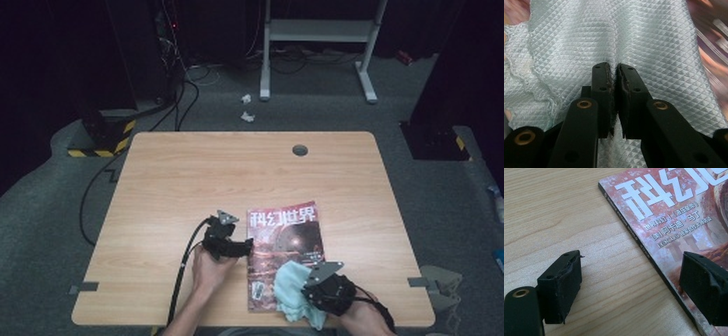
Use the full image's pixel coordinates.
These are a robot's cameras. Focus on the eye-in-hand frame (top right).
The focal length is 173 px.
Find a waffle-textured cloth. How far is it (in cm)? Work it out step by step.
Pixel: (605, 36)
Edges: (504, 50), (699, 56)
Apparent size = sqrt((699 - 504)**2 + (56 - 50)**2) = 195 px
Real size ~ 11.4 cm
Distance from the camera = focal length * real size / apparent size = 173 * 11.4 / 195 = 10.1 cm
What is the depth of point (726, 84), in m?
0.127
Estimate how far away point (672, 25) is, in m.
0.096
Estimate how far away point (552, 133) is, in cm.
6.3
